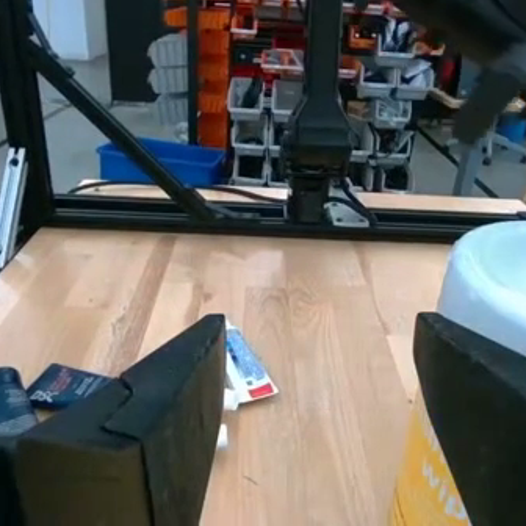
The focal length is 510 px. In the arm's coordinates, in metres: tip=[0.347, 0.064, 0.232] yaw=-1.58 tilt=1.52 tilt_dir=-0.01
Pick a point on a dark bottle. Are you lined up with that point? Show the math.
Dark bottle: pixel (8, 417)
Going straight down, the gripper lands: below the picture
Error right in the picture ~ -0.191 m
Error up in the picture ~ 0.185 m
Picture right, in the arm's axes = (cos(yaw), sin(yaw)) = (cos(-1.58), sin(-1.58)) = (-0.009, -1.000)
Picture up, in the arm's axes = (-sin(yaw), cos(yaw)) = (1.000, -0.009)
Move = error right * picture right + error up * picture up = -0.191 * (-0.009, -1.000) + 0.185 * (1.000, -0.009) = (0.187, 0.189) m
Goal = tip + move = (0.347, 0.064) + (0.187, 0.189) = (0.534, 0.253) m
Length of the move = sqrt(0.187**2 + 0.189**2) = 0.266 m
Lined up (within 0.02 m)? 0.266 >= 0.02, so no
